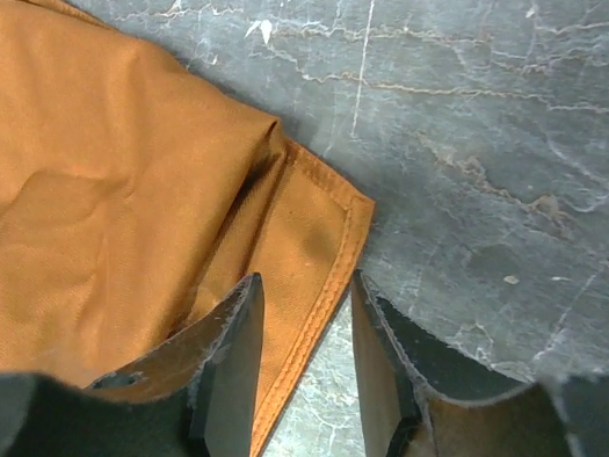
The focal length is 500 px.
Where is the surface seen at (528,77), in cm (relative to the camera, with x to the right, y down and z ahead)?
(6.2, -4.2, 13.7)

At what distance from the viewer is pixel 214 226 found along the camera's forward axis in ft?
0.591

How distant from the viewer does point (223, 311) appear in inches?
4.39

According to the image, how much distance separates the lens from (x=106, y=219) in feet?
0.737

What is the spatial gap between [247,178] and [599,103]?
111 millimetres

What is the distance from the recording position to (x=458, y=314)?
0.150 m

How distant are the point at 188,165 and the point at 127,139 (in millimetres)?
48

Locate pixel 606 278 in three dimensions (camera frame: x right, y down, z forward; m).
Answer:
(0.078, 0.013, 0.128)

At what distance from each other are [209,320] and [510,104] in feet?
0.331

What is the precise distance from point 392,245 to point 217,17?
0.115 metres

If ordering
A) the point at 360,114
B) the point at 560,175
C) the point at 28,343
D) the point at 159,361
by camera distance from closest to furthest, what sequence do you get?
the point at 159,361
the point at 560,175
the point at 360,114
the point at 28,343

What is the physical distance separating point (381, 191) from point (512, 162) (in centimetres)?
4.1

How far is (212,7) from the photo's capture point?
20.0 cm

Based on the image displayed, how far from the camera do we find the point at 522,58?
0.452ft

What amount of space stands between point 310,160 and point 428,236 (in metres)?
0.048

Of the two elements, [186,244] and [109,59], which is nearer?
[186,244]

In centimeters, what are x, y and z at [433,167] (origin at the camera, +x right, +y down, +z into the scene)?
(3.9, -1.9, 15.2)

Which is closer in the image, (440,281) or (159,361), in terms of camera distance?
(159,361)

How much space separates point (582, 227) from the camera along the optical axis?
0.429 ft

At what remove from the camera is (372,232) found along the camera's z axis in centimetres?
16.4

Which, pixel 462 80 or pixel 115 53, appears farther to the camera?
pixel 115 53

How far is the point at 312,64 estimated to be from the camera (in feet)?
0.574

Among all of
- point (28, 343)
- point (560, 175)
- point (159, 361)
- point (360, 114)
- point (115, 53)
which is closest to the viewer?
point (159, 361)
